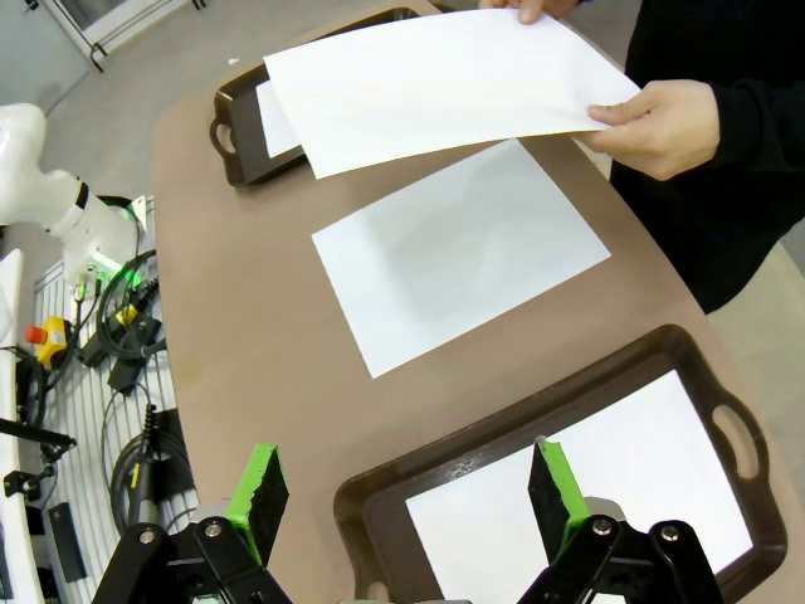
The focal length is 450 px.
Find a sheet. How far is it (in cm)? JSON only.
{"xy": [482, 235], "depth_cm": 51.0}
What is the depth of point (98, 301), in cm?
74.7
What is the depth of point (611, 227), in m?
0.482
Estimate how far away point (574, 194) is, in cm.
50.7
